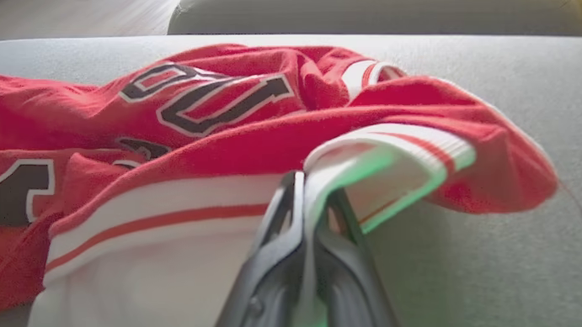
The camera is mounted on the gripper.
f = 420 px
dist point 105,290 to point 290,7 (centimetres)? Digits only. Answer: 47.8
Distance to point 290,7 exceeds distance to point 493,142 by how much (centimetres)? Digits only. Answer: 43.3
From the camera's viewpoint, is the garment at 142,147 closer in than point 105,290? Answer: no
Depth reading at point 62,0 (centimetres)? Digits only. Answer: 173.2
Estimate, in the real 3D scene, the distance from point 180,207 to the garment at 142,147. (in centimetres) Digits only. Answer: 7.5
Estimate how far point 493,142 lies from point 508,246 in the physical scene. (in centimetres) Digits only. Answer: 9.5
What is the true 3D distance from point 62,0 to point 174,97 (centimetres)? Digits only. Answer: 191.9
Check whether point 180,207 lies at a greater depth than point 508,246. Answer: no
